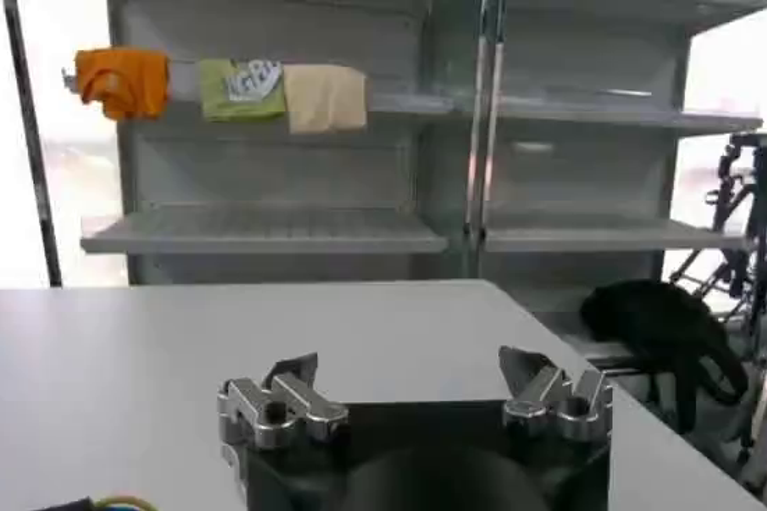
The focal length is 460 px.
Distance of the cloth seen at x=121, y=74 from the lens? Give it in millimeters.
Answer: 1003 millimeters
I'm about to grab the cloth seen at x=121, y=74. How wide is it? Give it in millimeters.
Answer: 187 millimeters
